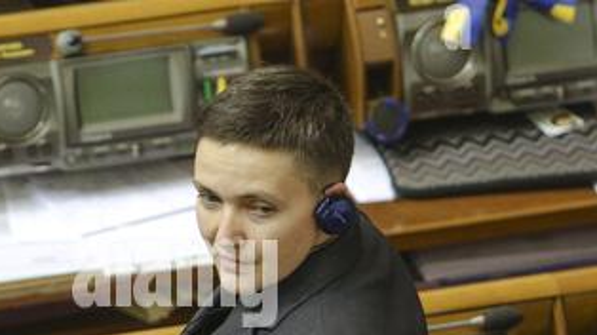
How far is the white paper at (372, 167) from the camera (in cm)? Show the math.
Endpoints: (355, 134), (376, 202)
Actual size ~ 11.8 cm
Apparent size = sqrt((376 - 355)**2 + (202 - 134)**2) = 71 px
Focal length ~ 4430 px
Depth = focal length * actual size / apparent size = 4430 * 11.8 / 71 = 736.3 cm
